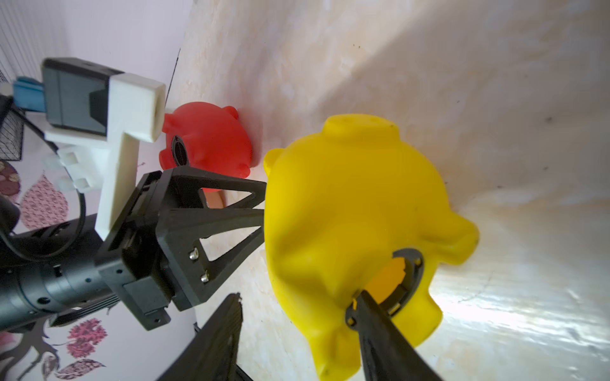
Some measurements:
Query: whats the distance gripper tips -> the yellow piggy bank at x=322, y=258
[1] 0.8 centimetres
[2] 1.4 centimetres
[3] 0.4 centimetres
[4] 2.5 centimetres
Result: 4
